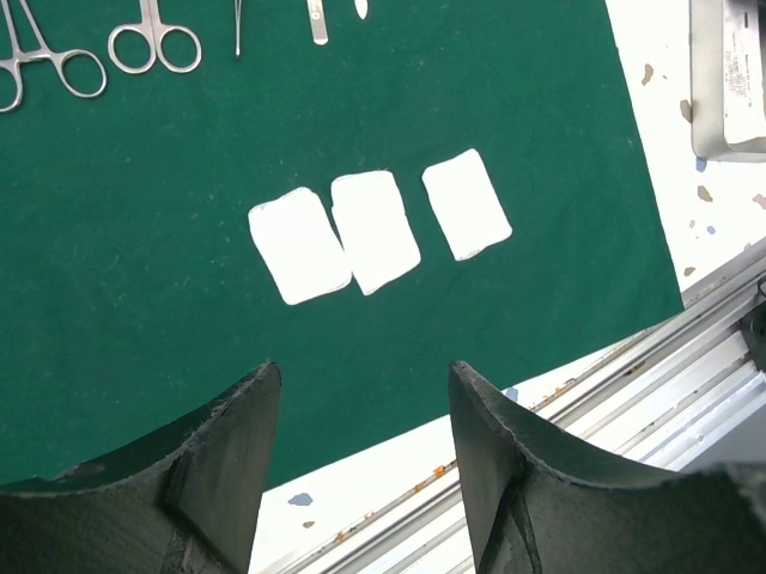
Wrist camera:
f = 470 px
left or right to line up w/ the green cloth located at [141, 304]? Left
How far forward of the tool tip is the green cloth, along the tool axis (centimeters)? ~10.2 cm
